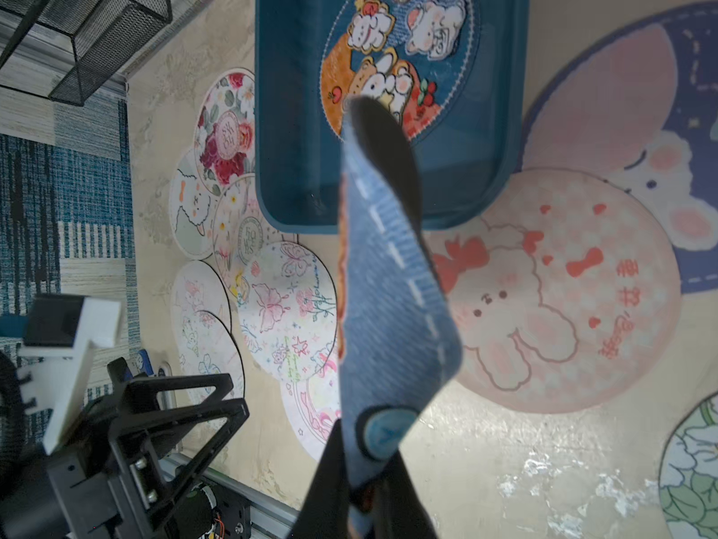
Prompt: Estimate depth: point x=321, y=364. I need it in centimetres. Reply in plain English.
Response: Seen from the camera, point x=321, y=364 lies at a depth of 37.8 cm.

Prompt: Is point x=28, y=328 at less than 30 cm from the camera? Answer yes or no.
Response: Yes.

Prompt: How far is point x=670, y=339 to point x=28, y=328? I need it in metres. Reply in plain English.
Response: The estimated distance from point x=28, y=328 to point x=670, y=339 is 0.425 m.

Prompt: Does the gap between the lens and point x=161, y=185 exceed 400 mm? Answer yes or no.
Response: Yes.

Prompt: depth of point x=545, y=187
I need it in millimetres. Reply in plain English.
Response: The z-distance from the camera to point x=545, y=187 is 244 mm.

